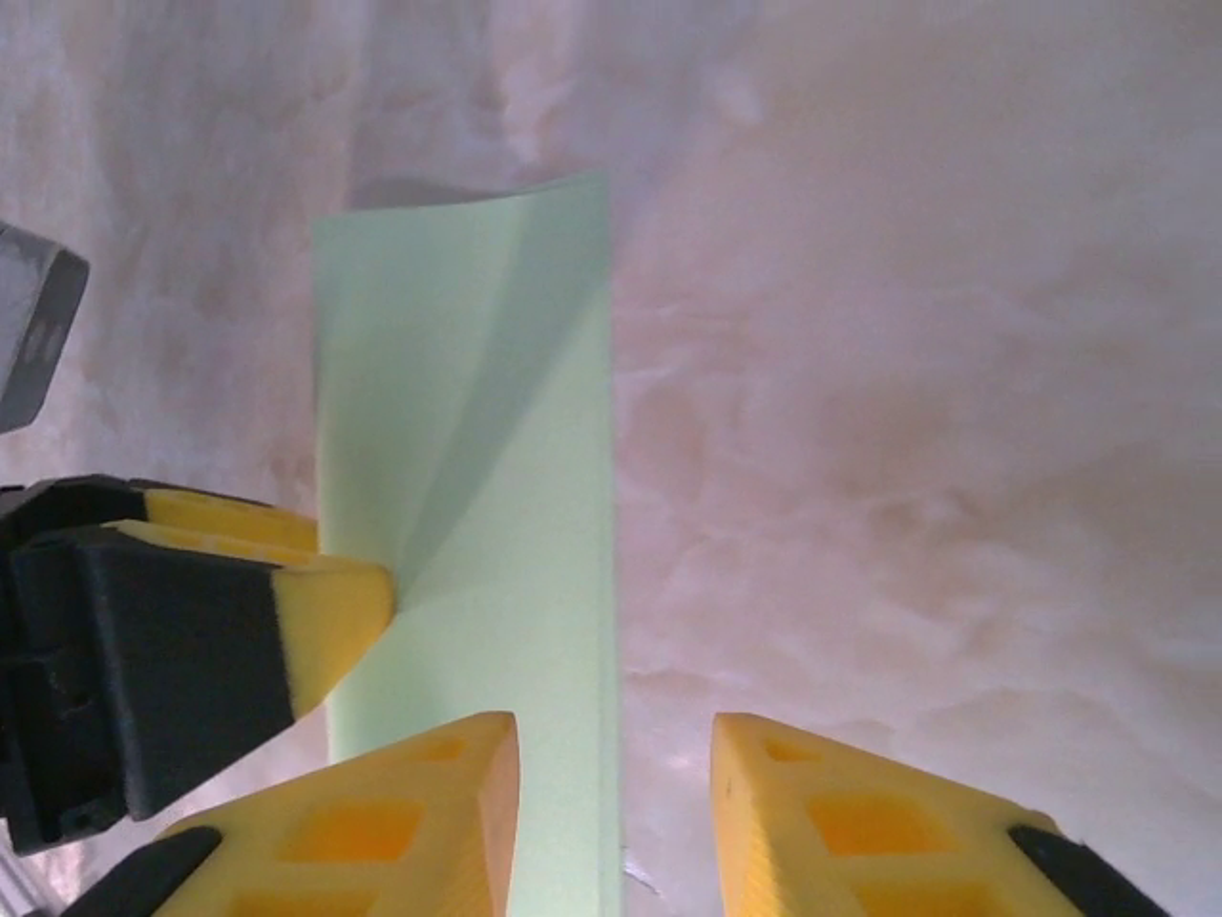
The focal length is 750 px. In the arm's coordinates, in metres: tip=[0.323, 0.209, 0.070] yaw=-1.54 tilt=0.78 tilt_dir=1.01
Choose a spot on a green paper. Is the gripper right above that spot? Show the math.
Green paper: pixel (464, 325)
Going straight down, the gripper lands at: (818, 644)
Error right in the image ≈ -0.095 m
Error up in the image ≈ 0.067 m
Image right, in the arm's axes = (cos(yaw), sin(yaw)) = (cos(-1.54), sin(-1.54)) = (0.031, -1.000)
Image up, in the arm's axes = (-sin(yaw), cos(yaw)) = (1.000, 0.031)
Move = error right × image right + error up × image up = -0.095 × (0.031, -1.000) + 0.067 × (1.000, 0.031) = (0.064, 0.097) m
Goal = tip + move = (0.323, 0.209) + (0.064, 0.097) = (0.387, 0.306) m
Distance to move = √(0.064² + 0.097²) = 0.116 m
Lined up (within 0.02 m)? 0.116 ≥ 0.02, so no
